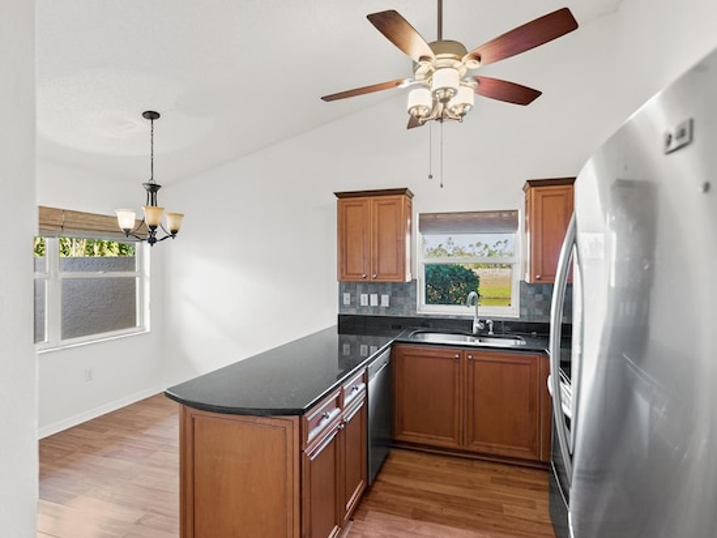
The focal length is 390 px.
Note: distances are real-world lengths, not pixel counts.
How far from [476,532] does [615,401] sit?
2.06m

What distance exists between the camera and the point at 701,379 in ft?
1.57

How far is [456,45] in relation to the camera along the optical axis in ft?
6.15

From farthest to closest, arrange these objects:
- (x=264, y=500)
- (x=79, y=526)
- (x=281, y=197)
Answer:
(x=281, y=197), (x=79, y=526), (x=264, y=500)

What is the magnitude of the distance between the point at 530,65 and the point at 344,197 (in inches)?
80.4

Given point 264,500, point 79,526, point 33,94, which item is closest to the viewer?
point 33,94

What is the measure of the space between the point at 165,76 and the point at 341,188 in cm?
184

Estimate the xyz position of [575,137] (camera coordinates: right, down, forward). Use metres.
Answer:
(1.89, -1.14, 3.39)

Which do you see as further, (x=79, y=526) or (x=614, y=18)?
(x=614, y=18)

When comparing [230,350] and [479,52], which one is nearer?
[479,52]

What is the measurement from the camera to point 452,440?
3.12 meters

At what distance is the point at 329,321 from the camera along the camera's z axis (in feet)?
13.6

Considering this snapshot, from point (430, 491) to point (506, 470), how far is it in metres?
0.69

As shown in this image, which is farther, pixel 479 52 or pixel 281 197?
pixel 281 197

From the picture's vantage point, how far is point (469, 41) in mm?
3295

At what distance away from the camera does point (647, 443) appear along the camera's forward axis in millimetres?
592

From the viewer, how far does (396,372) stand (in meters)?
3.24

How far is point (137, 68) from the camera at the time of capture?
2.59 metres

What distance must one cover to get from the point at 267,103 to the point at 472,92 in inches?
81.6

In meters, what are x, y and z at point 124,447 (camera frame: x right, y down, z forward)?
(-1.97, 1.50, 3.35)

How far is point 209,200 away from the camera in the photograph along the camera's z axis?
4.60m

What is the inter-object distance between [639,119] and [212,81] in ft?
9.79

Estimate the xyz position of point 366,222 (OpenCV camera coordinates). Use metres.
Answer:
(0.07, -0.42, 3.57)
